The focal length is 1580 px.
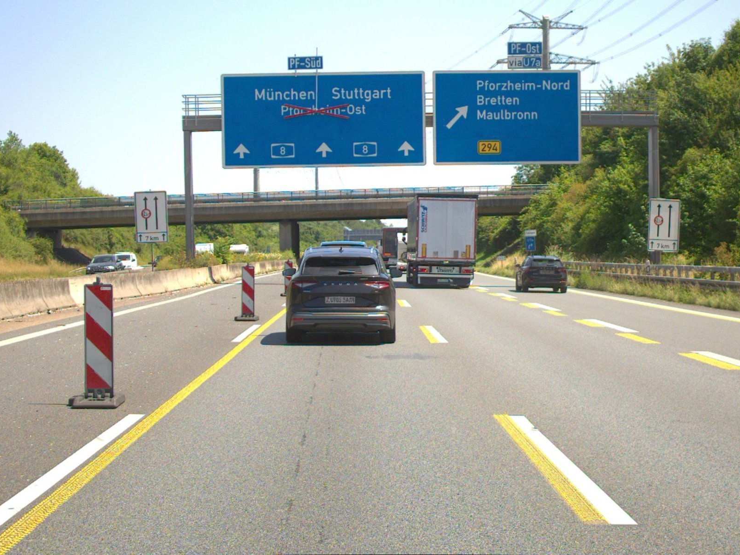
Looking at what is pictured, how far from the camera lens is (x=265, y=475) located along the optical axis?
10.7 metres

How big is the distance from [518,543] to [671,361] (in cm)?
1459

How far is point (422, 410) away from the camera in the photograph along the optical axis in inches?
605

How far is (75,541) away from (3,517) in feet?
2.94

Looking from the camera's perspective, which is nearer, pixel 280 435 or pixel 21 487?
pixel 21 487

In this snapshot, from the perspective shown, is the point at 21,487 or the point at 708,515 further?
the point at 21,487

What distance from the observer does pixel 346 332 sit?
1006 inches

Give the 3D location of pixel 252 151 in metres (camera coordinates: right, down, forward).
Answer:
(-5.35, -5.72, 72.33)

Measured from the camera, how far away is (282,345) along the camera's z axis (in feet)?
82.6

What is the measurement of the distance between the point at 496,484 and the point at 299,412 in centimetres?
479

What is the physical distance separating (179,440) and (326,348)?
12.2 metres

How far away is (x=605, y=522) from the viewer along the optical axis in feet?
29.4

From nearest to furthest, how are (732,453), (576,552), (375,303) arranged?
(576,552), (732,453), (375,303)

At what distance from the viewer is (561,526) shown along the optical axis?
8.86 metres

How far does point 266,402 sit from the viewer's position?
1593cm

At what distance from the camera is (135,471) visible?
10955 millimetres

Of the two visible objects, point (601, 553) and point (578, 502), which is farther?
point (578, 502)

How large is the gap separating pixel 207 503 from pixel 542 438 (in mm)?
4237

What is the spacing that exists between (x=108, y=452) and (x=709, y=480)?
176 inches

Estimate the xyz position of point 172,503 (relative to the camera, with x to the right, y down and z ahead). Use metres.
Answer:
(-1.18, 1.35, 9.50)

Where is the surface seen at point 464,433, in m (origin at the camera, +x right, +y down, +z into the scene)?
(0.80, 1.30, 13.34)

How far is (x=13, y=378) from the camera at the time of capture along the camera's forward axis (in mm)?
18917

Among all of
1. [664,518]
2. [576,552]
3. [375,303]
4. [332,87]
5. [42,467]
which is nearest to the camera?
[576,552]
